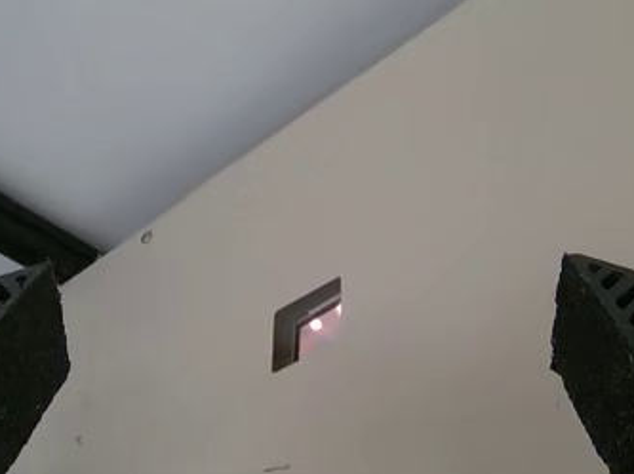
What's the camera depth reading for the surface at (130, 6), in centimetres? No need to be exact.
64cm
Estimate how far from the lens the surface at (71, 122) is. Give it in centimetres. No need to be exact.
72cm
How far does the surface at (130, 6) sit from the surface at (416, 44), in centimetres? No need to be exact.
24cm
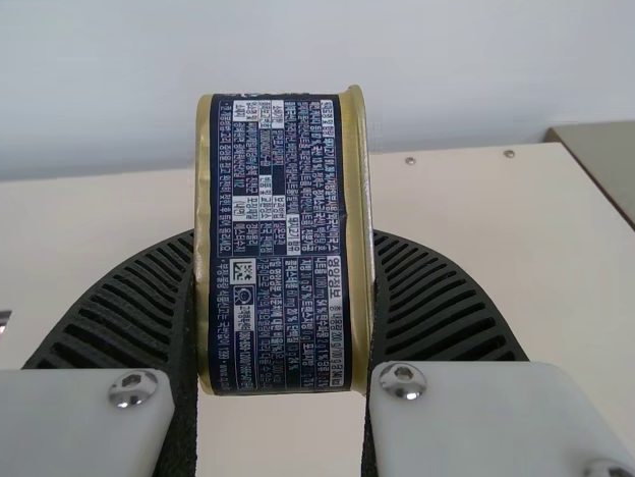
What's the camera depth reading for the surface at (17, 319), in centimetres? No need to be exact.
38cm
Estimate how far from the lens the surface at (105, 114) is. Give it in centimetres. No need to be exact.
51cm
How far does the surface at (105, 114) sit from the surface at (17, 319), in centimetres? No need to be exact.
27cm
